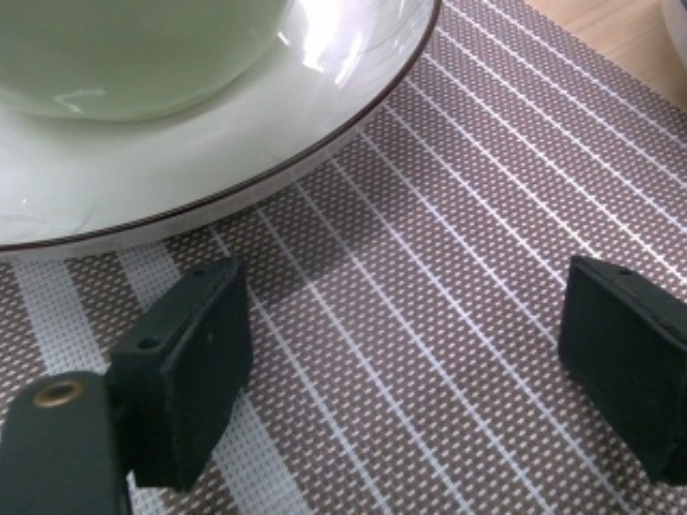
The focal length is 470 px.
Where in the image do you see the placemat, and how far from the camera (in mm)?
[421, 267], 115 mm

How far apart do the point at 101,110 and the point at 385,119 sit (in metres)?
0.076

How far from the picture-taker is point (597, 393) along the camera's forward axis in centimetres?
8.0

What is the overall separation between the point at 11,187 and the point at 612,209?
16.0cm

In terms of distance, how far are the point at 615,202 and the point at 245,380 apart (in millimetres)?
106

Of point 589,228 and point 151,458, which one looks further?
point 589,228

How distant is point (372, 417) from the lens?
0.320 ft

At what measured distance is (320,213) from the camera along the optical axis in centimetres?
12.4

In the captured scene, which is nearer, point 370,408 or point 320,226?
point 370,408

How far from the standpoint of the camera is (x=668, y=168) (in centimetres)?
12.9

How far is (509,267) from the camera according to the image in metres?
0.115

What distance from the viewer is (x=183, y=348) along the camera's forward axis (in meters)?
0.065

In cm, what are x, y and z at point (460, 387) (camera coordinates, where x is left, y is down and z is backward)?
(-2.6, 2.8, -10.0)

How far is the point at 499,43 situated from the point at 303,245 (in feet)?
0.339

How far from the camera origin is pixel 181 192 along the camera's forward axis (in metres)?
0.125

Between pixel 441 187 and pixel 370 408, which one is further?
pixel 441 187

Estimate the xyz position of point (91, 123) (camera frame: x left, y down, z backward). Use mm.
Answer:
(73, -39, -138)

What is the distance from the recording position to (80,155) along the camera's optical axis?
5.22 inches
